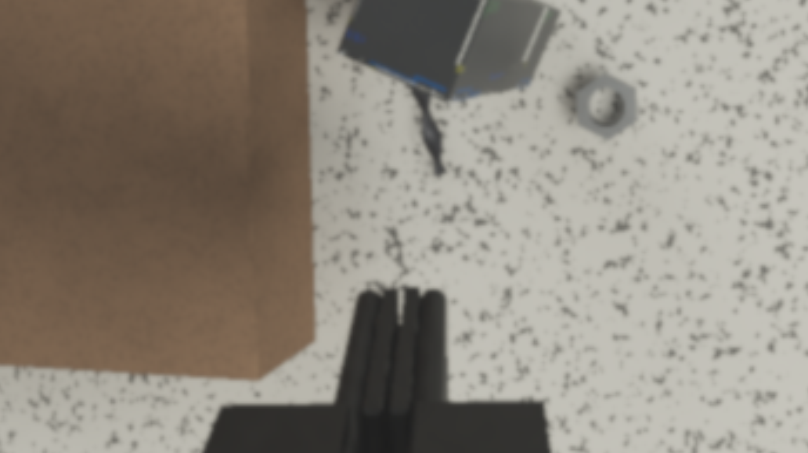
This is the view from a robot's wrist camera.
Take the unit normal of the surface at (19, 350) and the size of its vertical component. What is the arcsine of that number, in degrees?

90 deg

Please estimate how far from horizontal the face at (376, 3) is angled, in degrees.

0 deg

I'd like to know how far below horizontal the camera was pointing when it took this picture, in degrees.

71 deg

